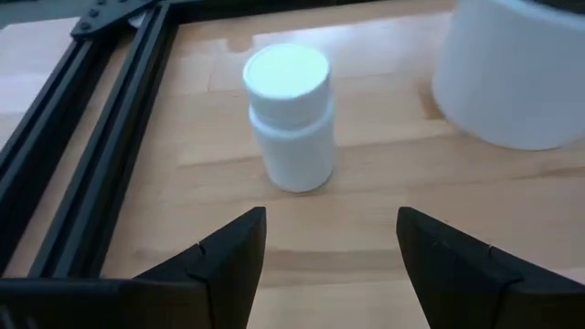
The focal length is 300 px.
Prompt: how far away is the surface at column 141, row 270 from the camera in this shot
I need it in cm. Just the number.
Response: 15.6

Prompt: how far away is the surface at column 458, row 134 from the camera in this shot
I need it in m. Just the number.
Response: 0.195

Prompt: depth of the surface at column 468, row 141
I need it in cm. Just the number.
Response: 19.2

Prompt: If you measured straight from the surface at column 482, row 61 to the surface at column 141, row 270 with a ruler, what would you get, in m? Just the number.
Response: 0.206

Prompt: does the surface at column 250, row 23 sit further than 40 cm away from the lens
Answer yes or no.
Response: no

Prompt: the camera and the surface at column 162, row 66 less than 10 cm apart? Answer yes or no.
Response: no

